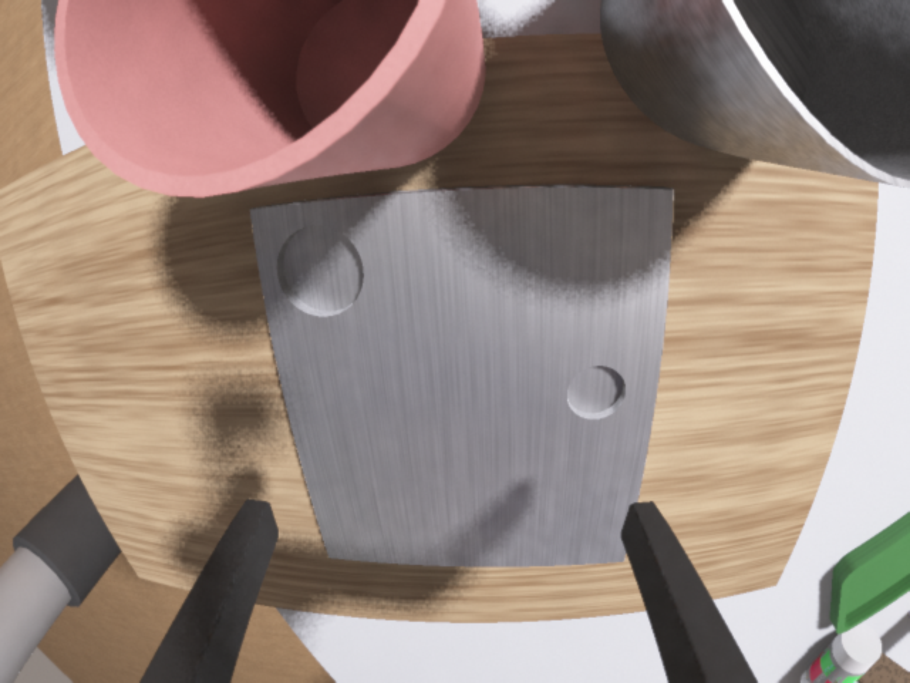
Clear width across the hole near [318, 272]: 34 mm
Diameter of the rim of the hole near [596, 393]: 23 mm
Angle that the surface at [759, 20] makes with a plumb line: 90 deg
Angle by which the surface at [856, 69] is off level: 86 deg
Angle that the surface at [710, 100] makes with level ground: 89 deg
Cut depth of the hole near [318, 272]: 6 mm
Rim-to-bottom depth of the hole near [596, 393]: 5 mm
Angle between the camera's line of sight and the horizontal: 67 deg
